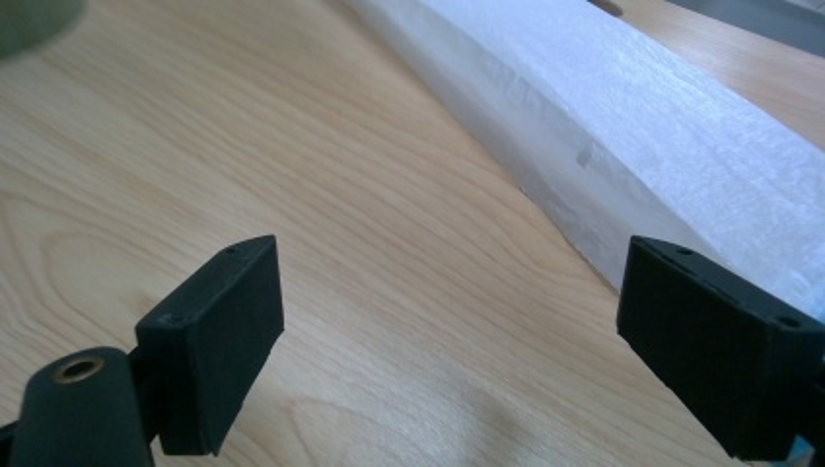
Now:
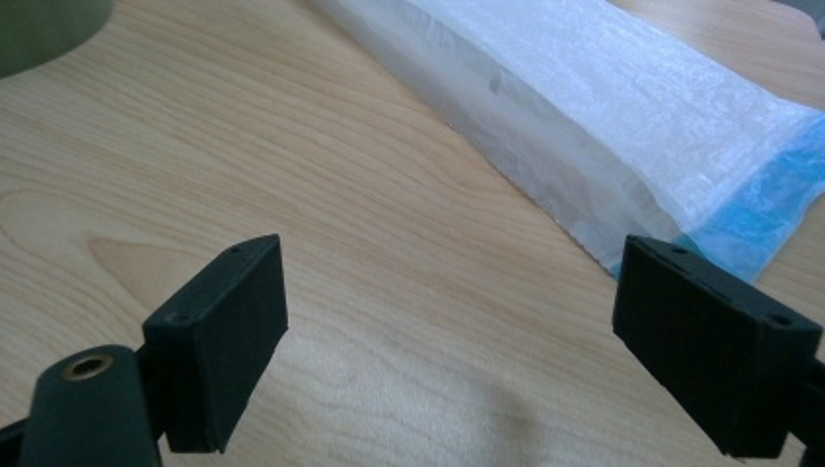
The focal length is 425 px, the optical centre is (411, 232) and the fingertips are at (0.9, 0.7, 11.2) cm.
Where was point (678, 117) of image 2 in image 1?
[764, 199]
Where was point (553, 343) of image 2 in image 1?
out of view
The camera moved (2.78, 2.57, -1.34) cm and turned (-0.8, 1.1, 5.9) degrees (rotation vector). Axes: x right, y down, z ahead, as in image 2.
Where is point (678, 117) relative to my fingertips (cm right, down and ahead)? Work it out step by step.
Same point in image 1: (764, 199)
Lens distortion: small
Corrected for the turn = (764, 199) rotated by (0.8, -1.1, -5.9) degrees = (746, 158)
Parallax in x = 746 − 678 = 68 px
Pixels from centre = 746 − 411 = 335 px
Depth = (focal length × move right − pixels from centre × move ahead) ÷ parallax = (425 × 2.78 − 335 × (-1.34)) ÷ 68 = (1181.5 − (-448.9)) ÷ 68 = 1630.4 ÷ 68 = 24.0 cm
Right of the camera ≈ 15.2 cm
Down from the camera ≈ -6.6 cm
Offset = (right, down, depth) − fingertips = (15.2, -6.6, 24.0) − (0.9, 0.7, 11.2) = (14.3, -7.3, 12.8) cm
Between the fingers? no
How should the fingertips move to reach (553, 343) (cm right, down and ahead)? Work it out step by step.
Same point in image 1: out of view, so can't triangulate
Estimated depth ≈ 14.0 cm
Right of the camera = (x − centre x) × depth ÷ focal length = (553 − 411) × 14.0 ÷ 425 = 4.7 cm
Down from the camera = (y − centre y) × depth ÷ focal length = (343 − 232) × 14.0 ÷ 425 = 3.7 cm
Offset = (right, down, depth) − fingertips = (4.7, 3.7, 14.0) − (0.9, 0.7, 11.2) = (3.8, 3.0, 2.8) cm
Between the fingers? no
